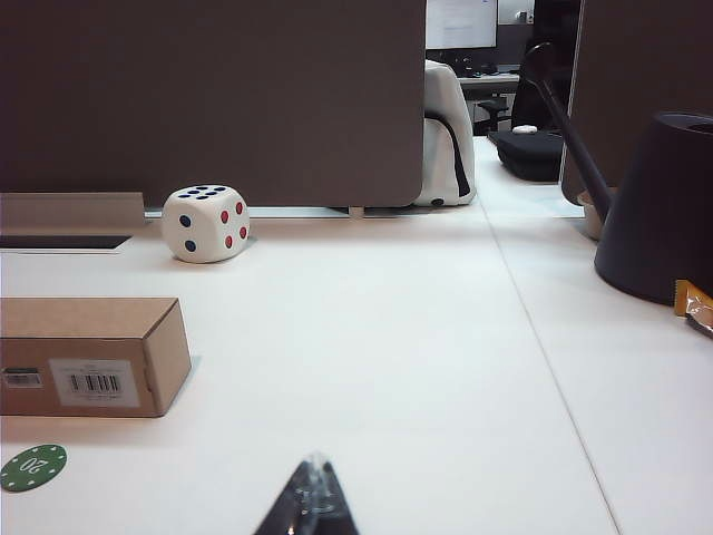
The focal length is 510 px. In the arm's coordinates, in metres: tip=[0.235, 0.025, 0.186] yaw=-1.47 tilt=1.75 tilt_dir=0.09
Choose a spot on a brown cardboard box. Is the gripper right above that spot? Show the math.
Brown cardboard box: at (78, 356)
Spot straight below the gripper: below the image
Error right in the image ≈ -0.198 m
Error up in the image ≈ 0.229 m
Image right, in the arm's axes = (cos(yaw), sin(yaw)) = (cos(-1.47), sin(-1.47)) = (0.101, -0.995)
Image up, in the arm's axes = (-sin(yaw), cos(yaw)) = (0.995, 0.101)
Move = error right × image right + error up × image up = -0.198 × (0.101, -0.995) + 0.229 × (0.995, 0.101) = (0.208, 0.220) m
New position = tip + move = (0.235, 0.025) + (0.208, 0.220) = (0.443, 0.245) m
Distance to move = √(0.208² + 0.220²) = 0.303 m
Lined up (within 0.02 m)? 0.303 ≥ 0.02, so no
